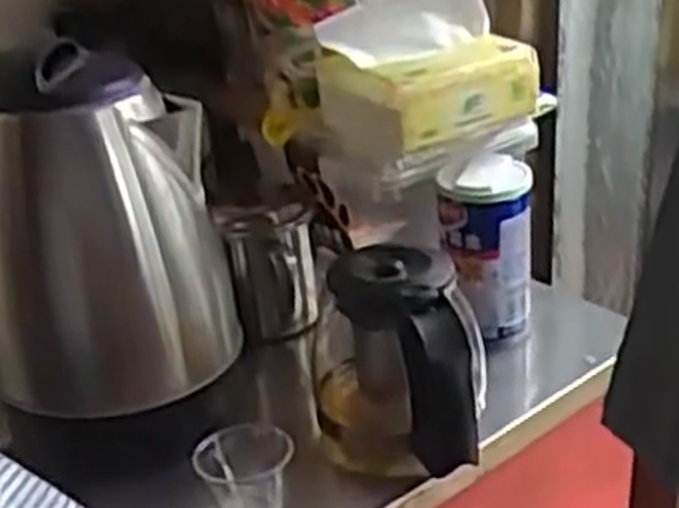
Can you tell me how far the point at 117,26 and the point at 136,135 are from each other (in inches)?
11.42

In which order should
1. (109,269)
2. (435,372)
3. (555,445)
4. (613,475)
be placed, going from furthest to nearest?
(613,475)
(555,445)
(109,269)
(435,372)

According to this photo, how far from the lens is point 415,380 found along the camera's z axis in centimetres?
60.7

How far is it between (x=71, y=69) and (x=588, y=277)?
0.555 metres

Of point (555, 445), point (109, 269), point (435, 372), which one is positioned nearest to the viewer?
point (435, 372)

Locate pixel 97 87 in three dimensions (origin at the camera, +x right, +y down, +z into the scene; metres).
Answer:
(-0.125, -0.086, 0.608)

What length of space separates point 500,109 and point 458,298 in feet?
0.529

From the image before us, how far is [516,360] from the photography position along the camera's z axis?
2.489ft

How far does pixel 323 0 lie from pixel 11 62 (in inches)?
8.82

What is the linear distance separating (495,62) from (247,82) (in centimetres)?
19.4

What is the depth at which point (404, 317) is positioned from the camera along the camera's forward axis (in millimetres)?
611

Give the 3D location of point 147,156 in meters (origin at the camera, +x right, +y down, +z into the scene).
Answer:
(-0.103, -0.052, 0.621)

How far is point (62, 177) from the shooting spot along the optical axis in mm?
620

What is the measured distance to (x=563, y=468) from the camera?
2.426ft

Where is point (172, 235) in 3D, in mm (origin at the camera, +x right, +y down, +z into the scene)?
(-94, -9, 646)

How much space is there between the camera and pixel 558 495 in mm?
741

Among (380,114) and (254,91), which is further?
(254,91)

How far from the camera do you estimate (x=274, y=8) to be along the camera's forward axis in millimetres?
770

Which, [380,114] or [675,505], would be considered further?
[675,505]

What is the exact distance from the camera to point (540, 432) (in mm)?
705

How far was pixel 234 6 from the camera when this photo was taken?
784 millimetres

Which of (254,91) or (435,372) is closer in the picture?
(435,372)

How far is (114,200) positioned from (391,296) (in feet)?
0.533
